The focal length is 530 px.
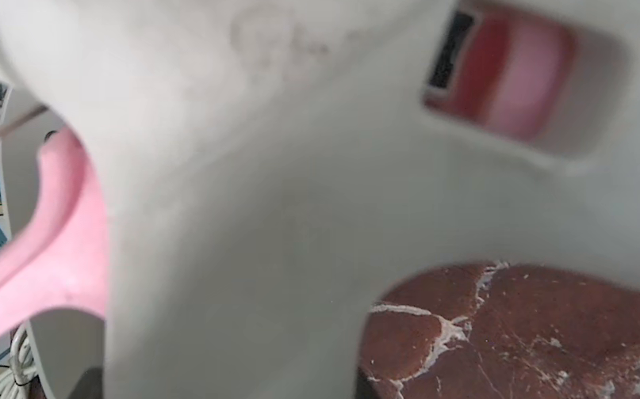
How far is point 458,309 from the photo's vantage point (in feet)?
1.126

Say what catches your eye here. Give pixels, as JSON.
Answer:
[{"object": "pink trigger", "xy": [39, 260]}]

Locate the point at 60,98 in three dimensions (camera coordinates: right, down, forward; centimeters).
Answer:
(-2.8, -1.0, 5.2)

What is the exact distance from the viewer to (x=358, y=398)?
0.090 metres

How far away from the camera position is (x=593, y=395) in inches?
12.20

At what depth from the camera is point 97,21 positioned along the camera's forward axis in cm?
4.7

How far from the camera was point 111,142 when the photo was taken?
5.3cm

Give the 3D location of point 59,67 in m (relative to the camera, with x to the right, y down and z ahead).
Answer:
(-0.027, -0.012, 0.050)

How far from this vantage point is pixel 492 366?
0.335 metres

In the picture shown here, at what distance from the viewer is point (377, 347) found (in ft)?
1.222

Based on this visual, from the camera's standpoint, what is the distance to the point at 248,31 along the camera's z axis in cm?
4.9
